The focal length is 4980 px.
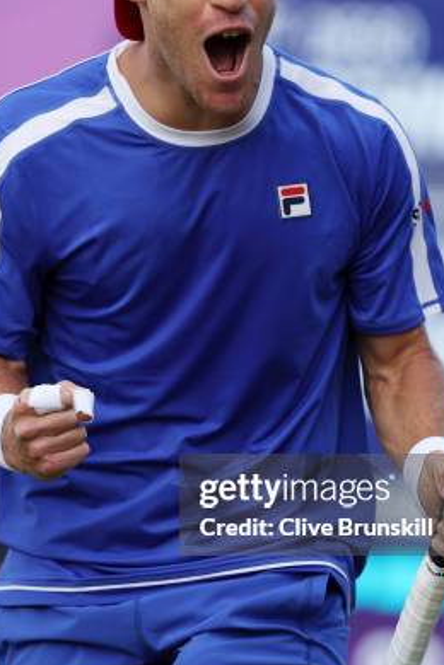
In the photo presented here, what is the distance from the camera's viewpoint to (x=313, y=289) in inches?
358

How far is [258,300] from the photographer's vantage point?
9.08m

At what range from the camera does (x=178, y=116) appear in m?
9.09

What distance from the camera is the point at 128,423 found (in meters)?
9.10

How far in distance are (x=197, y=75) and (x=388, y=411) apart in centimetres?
90

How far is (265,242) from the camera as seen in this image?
9.05 meters

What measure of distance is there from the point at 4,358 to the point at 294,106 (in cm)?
71

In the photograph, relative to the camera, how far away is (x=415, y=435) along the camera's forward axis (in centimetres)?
929

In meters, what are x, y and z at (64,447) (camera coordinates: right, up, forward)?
(-0.26, -0.19, 8.13)

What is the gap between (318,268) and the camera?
9.09 meters

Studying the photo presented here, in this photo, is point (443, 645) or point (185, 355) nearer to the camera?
point (185, 355)

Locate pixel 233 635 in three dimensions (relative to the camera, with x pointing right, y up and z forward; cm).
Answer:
(2, -54, 883)

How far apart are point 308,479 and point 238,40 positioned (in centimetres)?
82

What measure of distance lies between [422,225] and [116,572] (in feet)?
3.09

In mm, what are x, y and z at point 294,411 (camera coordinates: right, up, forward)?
(133, -146, 9148)

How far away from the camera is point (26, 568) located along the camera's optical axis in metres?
9.27

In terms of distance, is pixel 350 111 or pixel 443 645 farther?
pixel 443 645

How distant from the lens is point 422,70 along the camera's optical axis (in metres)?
16.0

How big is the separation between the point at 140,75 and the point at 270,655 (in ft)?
3.79

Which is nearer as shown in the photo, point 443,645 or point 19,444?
point 19,444

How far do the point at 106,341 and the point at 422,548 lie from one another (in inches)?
27.1
